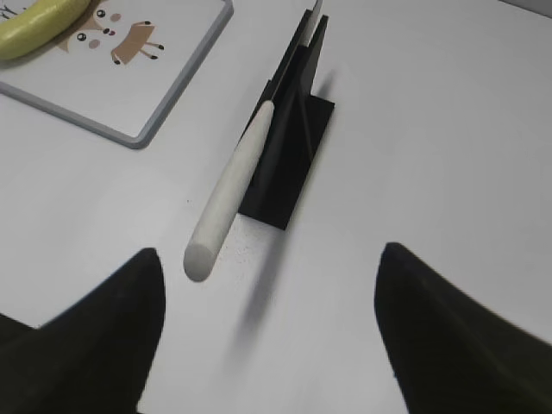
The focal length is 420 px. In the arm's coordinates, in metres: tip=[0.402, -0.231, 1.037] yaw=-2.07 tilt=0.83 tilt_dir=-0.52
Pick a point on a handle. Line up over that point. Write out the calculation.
Handle: pixel (229, 194)
Where the gripper would land: (260, 341)
Offset right in the picture ≈ -0.021 m
Offset up in the picture ≈ 0.075 m
Picture right, in the arm's axes = (cos(yaw), sin(yaw)) = (cos(-2.07), sin(-2.07)) = (-0.479, -0.878)
Picture up, in the arm's axes = (-sin(yaw), cos(yaw)) = (0.878, -0.479)
Move = offset right × picture right + offset up × picture up = -0.021 × (-0.479, -0.878) + 0.075 × (0.878, -0.479) = (0.076, -0.017) m
Goal = tip + move = (0.402, -0.231) + (0.076, -0.017) = (0.478, -0.248) m
Distance to move = √(0.076² + (-0.017)²) = 0.078 m
Lined up already (within 0.02 m)? 0.078 ≥ 0.02, so no
